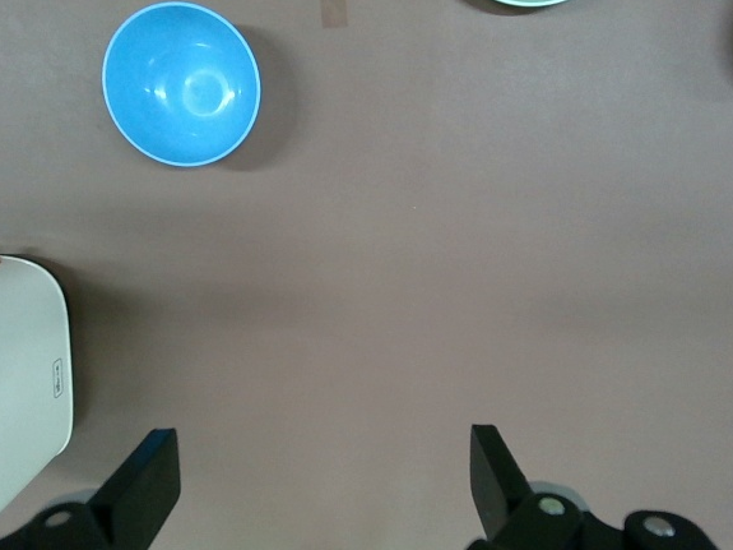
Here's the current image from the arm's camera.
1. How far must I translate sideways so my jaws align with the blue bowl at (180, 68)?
Probably 16.0 centimetres left.
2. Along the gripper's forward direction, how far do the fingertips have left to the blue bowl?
About 32.3 centimetres.
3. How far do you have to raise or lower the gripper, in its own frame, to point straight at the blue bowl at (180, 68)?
Go 20.7 centimetres up.
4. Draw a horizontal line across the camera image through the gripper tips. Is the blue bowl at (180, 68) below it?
No.
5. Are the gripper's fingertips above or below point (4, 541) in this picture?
In the picture, the gripper's fingertips are above point (4, 541).
